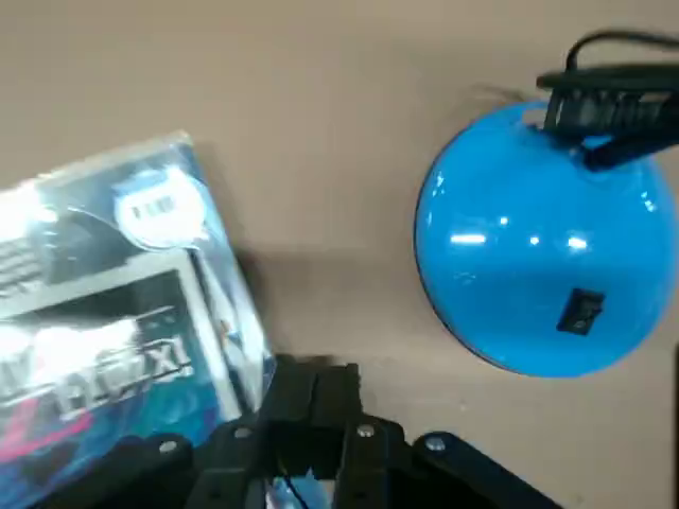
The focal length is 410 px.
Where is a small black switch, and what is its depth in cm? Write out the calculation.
Pixel: (579, 312)
Opposite edges: (572, 333), (591, 290)
Apparent size = √((591 - 572)² + (333 - 290)²) = 47 px
Actual size ≈ 2.1 cm
Distance = focal length × actual size / apparent size = 410 × 2.1 / 47 = 18.3 cm
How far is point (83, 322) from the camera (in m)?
0.153
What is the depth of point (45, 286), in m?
0.150
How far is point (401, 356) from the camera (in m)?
0.196
